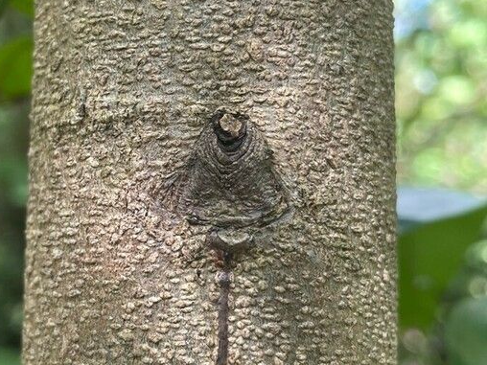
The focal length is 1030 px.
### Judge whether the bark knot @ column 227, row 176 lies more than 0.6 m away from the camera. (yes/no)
No.

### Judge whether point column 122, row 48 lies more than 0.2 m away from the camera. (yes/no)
Yes.

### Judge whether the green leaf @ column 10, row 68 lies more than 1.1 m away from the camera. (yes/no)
No.

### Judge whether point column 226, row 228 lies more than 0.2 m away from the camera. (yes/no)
Yes.

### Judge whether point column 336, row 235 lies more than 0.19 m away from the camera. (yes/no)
Yes.

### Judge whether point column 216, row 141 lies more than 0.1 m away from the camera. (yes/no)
Yes.

